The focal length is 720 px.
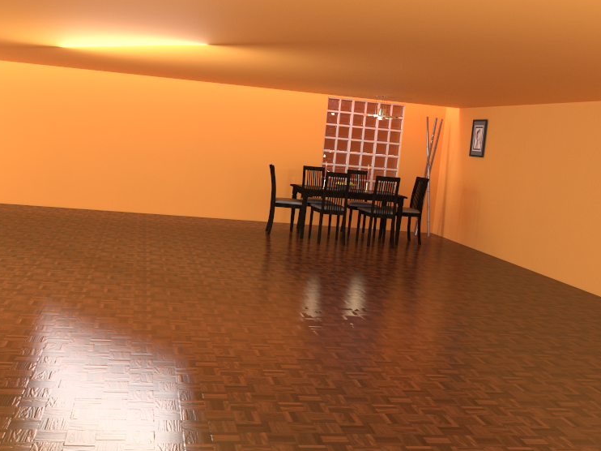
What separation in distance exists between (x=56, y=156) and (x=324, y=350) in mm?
6030

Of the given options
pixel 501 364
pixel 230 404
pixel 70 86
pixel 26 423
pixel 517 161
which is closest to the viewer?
pixel 26 423

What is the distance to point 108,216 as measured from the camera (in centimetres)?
856

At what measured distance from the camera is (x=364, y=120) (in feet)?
31.6

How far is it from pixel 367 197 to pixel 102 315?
4614 mm

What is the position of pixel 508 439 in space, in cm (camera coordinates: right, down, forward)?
(84, 86, 297)

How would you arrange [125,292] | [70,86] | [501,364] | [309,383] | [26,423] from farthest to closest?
[70,86] → [125,292] → [501,364] → [309,383] → [26,423]

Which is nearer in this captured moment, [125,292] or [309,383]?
[309,383]

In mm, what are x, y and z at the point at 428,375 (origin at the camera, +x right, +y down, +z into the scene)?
(644, 758, 3686)

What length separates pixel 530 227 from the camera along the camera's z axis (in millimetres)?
7571

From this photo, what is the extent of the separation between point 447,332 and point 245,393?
185 cm

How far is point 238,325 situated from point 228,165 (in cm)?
526

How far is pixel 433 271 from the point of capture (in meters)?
6.88

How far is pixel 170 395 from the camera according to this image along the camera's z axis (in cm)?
306

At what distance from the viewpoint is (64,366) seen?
3.28m

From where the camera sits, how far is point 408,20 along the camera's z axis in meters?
3.29

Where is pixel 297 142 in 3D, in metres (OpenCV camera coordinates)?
(-0.04, -1.10, 9.46)

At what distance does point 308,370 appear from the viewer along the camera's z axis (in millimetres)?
3579

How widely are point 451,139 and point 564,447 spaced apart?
7034 millimetres

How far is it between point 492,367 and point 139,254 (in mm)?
3405

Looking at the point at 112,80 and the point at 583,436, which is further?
the point at 112,80

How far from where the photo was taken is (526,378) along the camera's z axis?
382cm

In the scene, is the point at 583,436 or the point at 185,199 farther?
the point at 185,199
